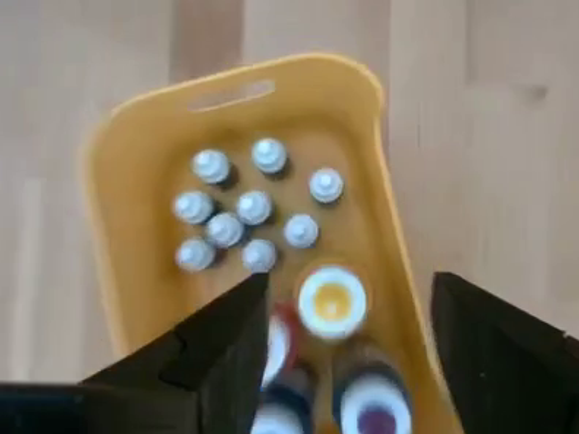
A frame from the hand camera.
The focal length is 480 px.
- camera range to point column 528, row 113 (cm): 28.7
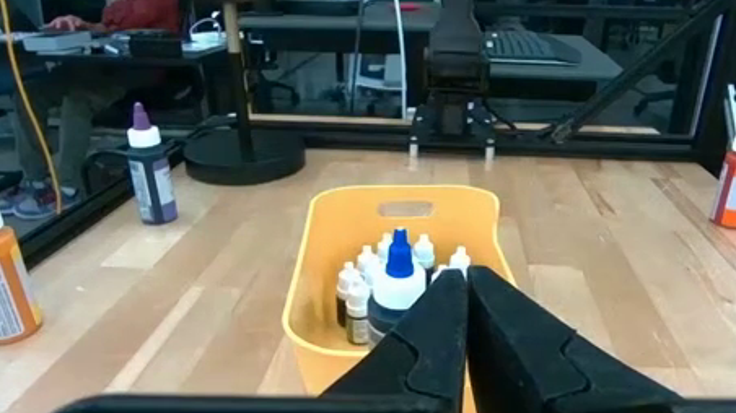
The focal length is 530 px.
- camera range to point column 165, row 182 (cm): 54.7
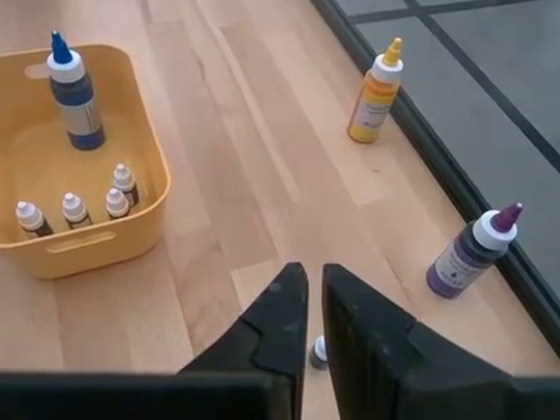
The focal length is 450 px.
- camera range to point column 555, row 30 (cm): 228.7
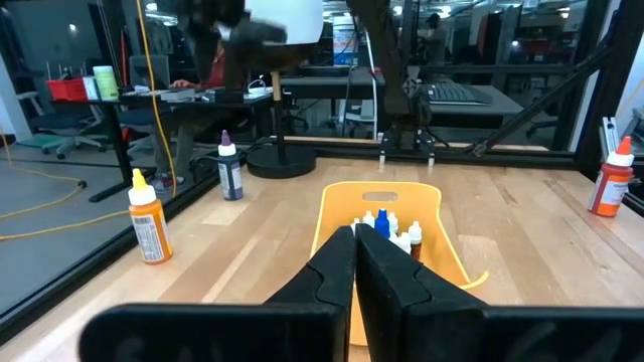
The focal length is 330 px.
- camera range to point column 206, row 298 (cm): 34.6
